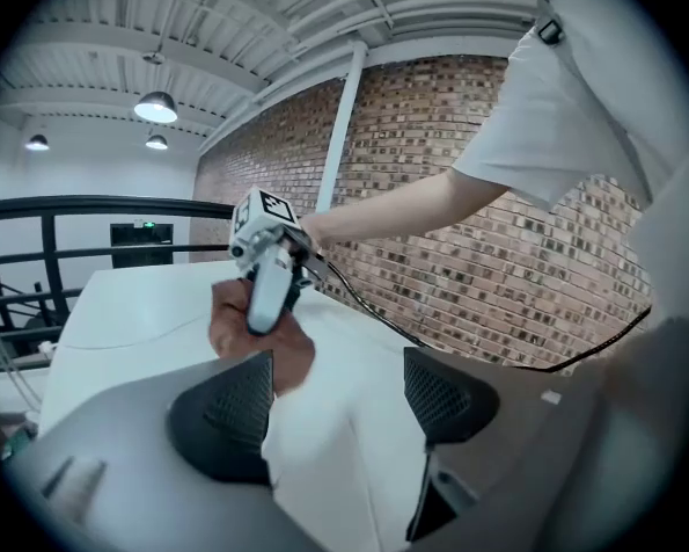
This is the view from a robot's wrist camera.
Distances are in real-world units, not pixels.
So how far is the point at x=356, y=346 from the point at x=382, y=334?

The distance is about 3.1 in.

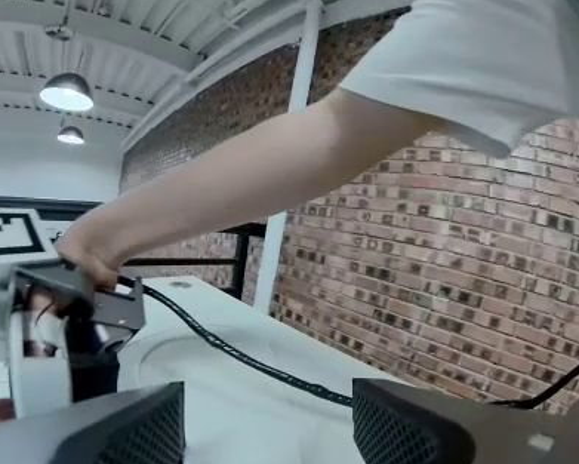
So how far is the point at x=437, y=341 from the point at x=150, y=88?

The distance is about 181.8 in.

